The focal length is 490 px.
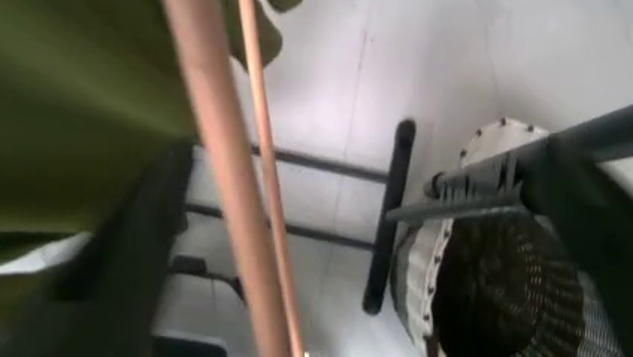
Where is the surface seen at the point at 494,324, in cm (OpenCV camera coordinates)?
(34.8, 28.5, 93.7)

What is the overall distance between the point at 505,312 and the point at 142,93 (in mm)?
830

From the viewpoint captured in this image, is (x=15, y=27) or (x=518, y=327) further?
(x=518, y=327)

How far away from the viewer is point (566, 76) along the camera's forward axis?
102.9 centimetres

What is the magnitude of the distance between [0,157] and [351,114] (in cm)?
79.7

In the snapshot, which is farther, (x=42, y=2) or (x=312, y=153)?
(x=312, y=153)

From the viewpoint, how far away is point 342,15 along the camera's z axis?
1039 mm

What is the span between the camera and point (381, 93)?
3.369ft

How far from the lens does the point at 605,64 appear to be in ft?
3.382

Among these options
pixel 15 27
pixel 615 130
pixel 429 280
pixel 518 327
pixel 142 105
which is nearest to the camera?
pixel 615 130

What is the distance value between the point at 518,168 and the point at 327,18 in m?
0.825

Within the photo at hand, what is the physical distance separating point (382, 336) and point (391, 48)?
608 mm

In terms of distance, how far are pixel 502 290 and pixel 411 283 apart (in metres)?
0.402

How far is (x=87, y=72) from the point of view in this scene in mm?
297

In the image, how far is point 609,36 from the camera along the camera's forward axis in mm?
1035

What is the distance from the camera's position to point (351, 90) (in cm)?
102.8

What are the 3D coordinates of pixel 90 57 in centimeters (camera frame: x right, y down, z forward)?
(-13.8, -7.4, 29.5)

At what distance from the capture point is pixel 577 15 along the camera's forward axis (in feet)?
3.404

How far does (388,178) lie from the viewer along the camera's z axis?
996 millimetres

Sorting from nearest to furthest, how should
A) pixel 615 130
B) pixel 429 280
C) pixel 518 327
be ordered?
pixel 615 130, pixel 429 280, pixel 518 327

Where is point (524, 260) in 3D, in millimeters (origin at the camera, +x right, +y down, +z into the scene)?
(397, 156, 912)

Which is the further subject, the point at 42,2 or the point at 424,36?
the point at 424,36

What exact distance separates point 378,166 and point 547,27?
1.607 ft
